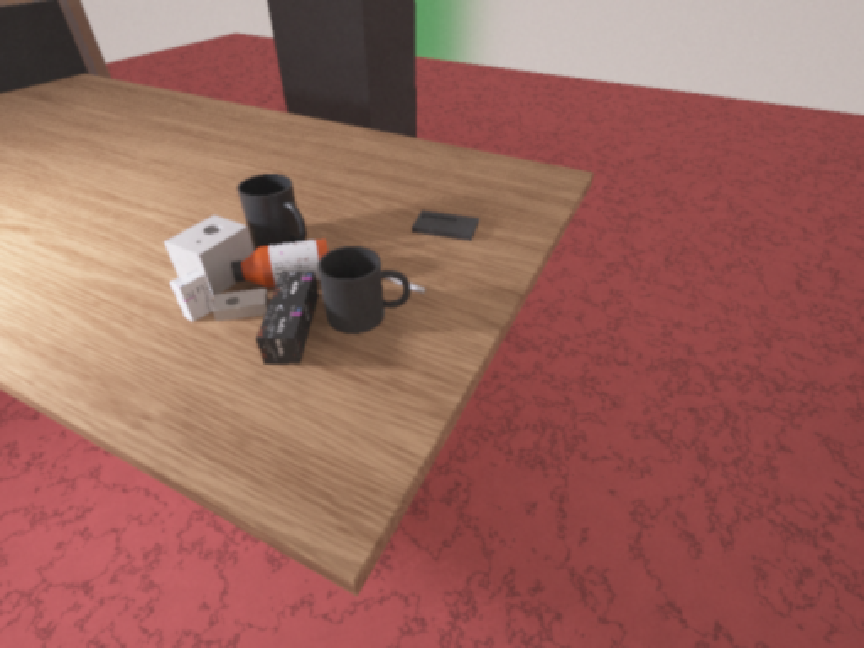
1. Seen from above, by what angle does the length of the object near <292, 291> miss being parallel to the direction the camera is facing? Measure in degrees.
1
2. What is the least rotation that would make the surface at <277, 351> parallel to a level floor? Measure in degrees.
90
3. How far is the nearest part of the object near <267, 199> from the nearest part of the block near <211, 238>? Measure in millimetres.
26
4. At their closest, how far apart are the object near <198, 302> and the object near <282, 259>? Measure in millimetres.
37
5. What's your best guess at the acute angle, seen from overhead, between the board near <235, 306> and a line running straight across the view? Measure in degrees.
14
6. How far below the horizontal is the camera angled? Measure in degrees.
41
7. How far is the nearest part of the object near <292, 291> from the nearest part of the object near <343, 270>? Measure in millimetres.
18
